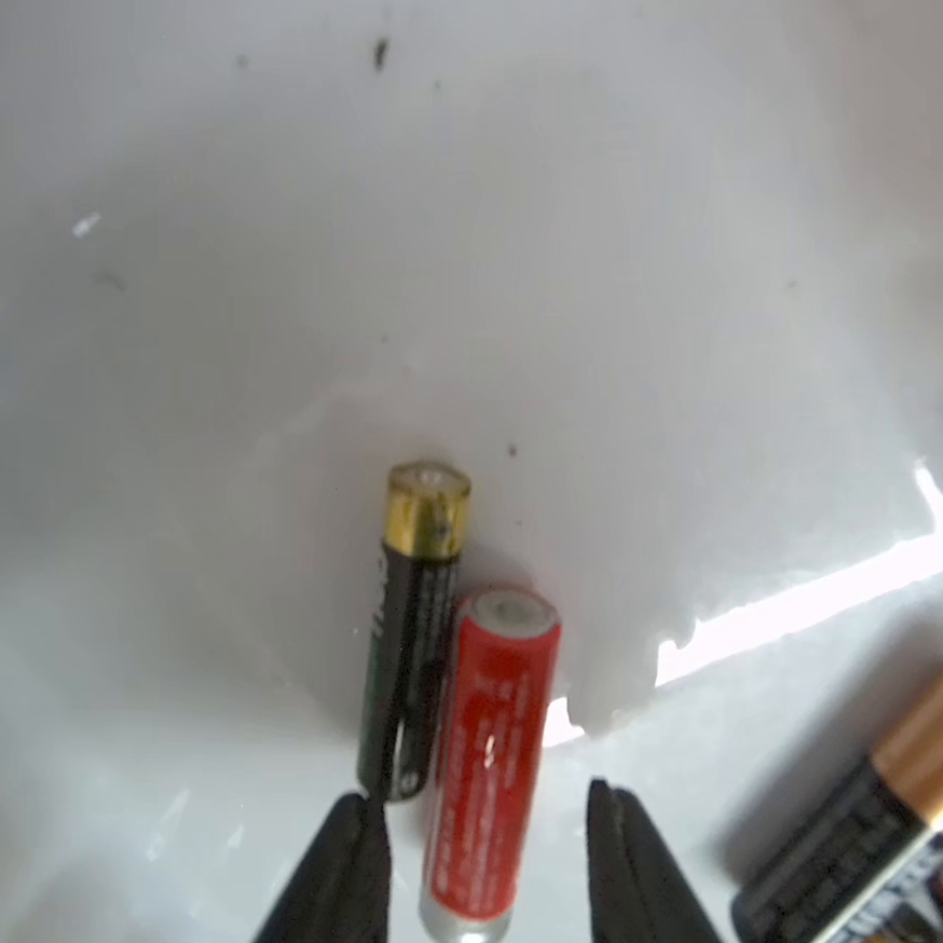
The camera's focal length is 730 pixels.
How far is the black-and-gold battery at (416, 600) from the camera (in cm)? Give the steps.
Real size ≈ 4.6 cm
Opposite edges: (394, 801), (432, 460)
Size in the image = √((432 - 394)² + (801 - 460)²) = 343 px
Distance from the camera = focal length × real size / size in the image = 730 × 4.6 / 343 = 9.8 cm
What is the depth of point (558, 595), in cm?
10.1
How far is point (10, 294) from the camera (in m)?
0.089
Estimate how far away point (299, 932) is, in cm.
7.0
